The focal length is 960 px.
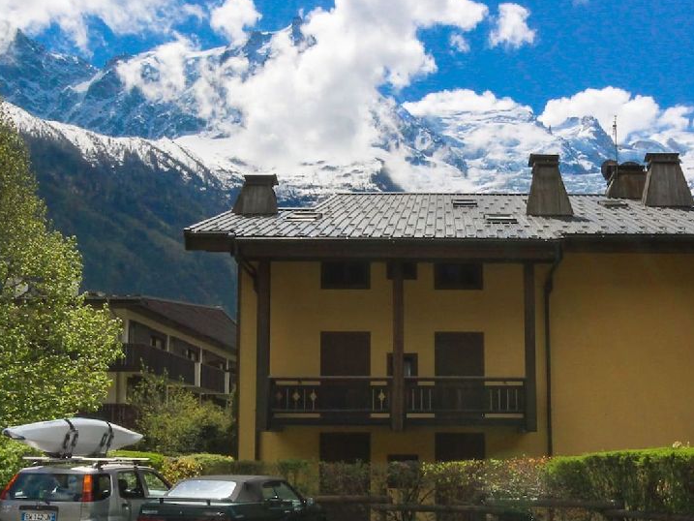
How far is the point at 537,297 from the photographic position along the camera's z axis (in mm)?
25982

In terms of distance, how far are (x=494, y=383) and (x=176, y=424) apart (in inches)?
608

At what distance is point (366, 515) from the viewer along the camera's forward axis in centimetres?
1862

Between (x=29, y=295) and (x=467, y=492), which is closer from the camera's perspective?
(x=467, y=492)

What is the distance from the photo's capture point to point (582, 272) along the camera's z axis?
25.9 meters

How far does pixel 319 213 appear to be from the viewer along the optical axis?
2842cm

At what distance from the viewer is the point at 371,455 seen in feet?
84.1

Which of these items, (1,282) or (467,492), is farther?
(1,282)

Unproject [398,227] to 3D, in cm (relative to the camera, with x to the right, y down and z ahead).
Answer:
(140, -90, 2590)

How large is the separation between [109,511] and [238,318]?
12862 mm

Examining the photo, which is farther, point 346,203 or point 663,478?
point 346,203

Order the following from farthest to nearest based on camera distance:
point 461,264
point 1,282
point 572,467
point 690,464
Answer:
point 461,264 → point 1,282 → point 572,467 → point 690,464

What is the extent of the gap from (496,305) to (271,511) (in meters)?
13.0

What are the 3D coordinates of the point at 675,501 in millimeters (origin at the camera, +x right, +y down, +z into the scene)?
(4956, 3640, 13890)

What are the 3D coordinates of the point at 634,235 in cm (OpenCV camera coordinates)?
(755, -66, 2453)

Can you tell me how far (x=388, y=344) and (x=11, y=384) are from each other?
949 centimetres

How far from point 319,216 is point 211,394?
28342 mm

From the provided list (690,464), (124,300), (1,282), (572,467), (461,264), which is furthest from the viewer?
(124,300)

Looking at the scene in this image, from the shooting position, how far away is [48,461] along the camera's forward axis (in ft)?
51.4

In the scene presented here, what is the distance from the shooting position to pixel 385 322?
25989mm

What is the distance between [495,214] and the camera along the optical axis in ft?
91.2

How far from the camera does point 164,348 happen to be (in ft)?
165

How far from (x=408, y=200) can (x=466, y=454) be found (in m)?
9.34
